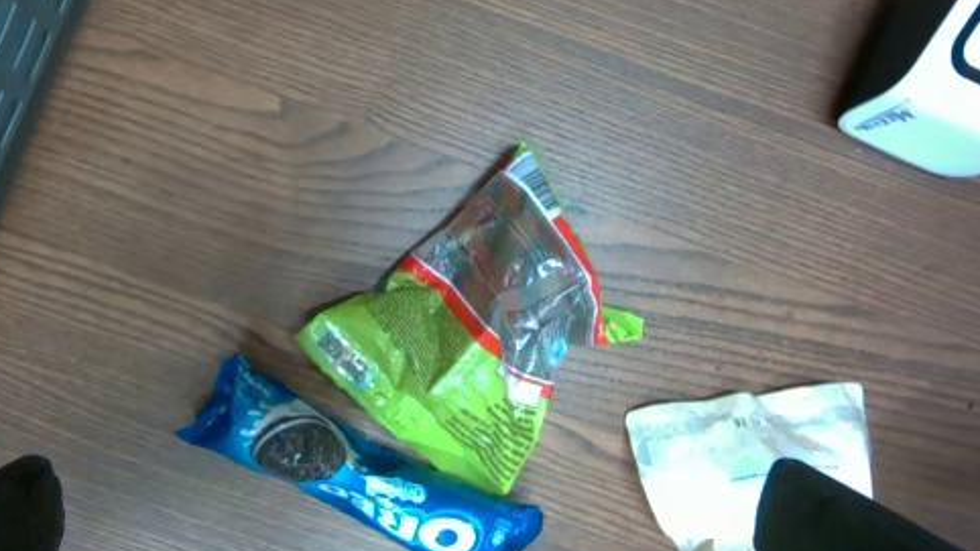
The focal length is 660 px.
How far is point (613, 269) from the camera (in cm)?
38.7
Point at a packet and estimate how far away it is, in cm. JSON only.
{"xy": [710, 444], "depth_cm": 38.7}
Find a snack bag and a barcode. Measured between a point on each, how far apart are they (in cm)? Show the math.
Snack bag: at (444, 348), depth ≈ 34.5 cm
Barcode: at (525, 171), depth ≈ 35.7 cm
Difference across the image ≈ 10.4 cm
Depth difference = 35.7 − 34.5 = 1.2 cm
Distance = √(difference across the image² + depth difference²) = √(10.4² + 1.2²) = 10.5 cm
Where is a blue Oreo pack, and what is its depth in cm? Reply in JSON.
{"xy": [462, 527], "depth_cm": 34.1}
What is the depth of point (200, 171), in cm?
37.3
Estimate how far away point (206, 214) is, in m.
0.373
